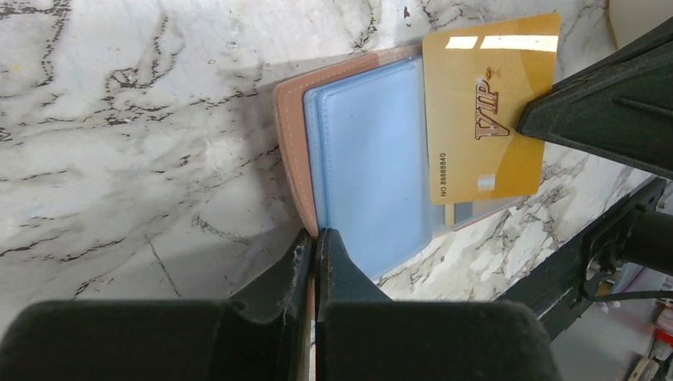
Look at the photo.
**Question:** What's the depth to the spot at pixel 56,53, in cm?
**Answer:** Maybe 9.4 cm.

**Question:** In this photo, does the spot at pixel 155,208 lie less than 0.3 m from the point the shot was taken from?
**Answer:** yes

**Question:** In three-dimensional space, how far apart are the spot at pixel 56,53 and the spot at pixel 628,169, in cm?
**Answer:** roughly 47.2 cm

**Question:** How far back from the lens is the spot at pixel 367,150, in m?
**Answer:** It's 0.146 m away.

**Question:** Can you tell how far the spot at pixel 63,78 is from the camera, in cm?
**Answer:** Looks like 9.6 cm.

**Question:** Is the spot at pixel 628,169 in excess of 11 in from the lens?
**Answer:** yes

